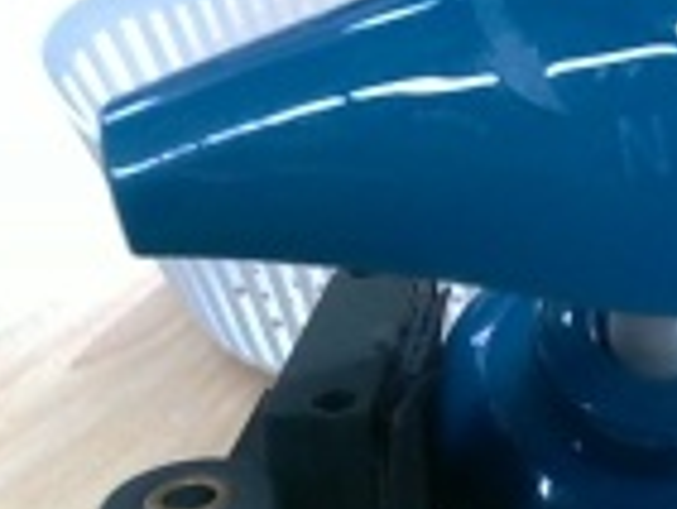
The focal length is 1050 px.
Query: Check whether the distance from the camera to the spot at (477, 165) exceeds 0.093 m. True or false?
Result: false
Query: How far is the spot at (93, 324) away from the spot at (645, 122) (metres)? Round it.
Result: 0.30 m
Query: How far back from the lens is the spot at (588, 252) (metres)? Round it.
Result: Its depth is about 0.06 m.
Query: As seen in the photo, which lies farther from the camera: the spot at (189, 381) or the spot at (645, 122)?
Result: The spot at (189, 381) is the more distant one.
Query: the depth at the spot at (50, 50) (metres)? Round it.
Result: 0.28 m.
Query: Between the spot at (189, 381) and the spot at (477, 165), what's the distance (metres)? Round it.
Result: 0.27 m
Query: Compute the depth of the spot at (372, 103) in camera coordinates. Give it in metres. Round it.
Result: I'd estimate 0.06 m.
Query: How far off is the spot at (93, 324) from whoever took this picture (metres)? Round it.
Result: Roughly 0.35 m.
